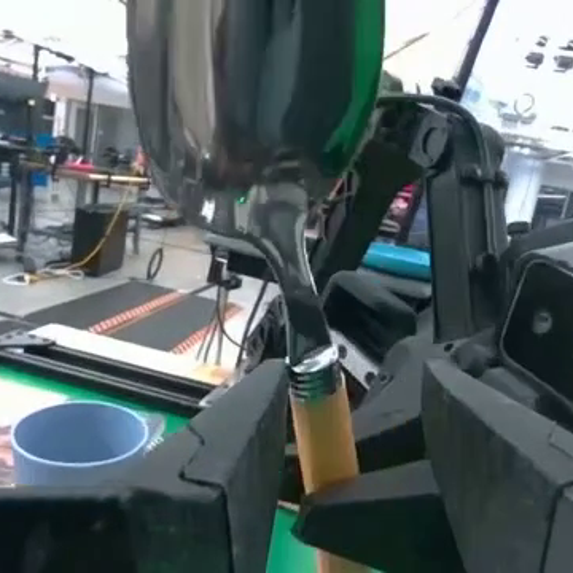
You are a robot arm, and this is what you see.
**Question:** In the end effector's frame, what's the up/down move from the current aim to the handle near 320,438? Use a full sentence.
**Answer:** On the wrist cam picture, the handle near 320,438 is away from where the fingers aim, vertically, by 0.023m down.

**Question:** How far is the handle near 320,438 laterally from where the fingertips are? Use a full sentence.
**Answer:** The left/right displacement of the handle near 320,438 relative to the tool tip is 0.007m to the left.

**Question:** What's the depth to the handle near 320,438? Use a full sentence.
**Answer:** The camera's distance to the handle near 320,438 comes out to 0.128m.

